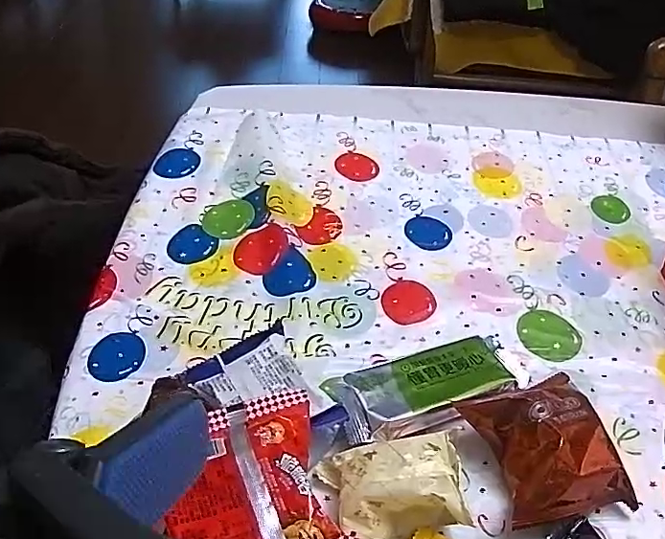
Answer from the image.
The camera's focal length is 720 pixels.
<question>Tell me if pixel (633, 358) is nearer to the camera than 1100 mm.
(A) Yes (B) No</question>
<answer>(A) Yes</answer>
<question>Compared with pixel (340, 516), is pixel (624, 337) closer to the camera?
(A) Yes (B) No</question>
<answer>(B) No</answer>
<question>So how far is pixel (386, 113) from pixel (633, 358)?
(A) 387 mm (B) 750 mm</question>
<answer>(A) 387 mm</answer>
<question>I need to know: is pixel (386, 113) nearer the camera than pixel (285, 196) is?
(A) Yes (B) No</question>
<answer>(B) No</answer>
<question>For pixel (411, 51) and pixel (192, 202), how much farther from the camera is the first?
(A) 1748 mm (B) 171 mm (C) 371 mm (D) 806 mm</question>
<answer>(A) 1748 mm</answer>
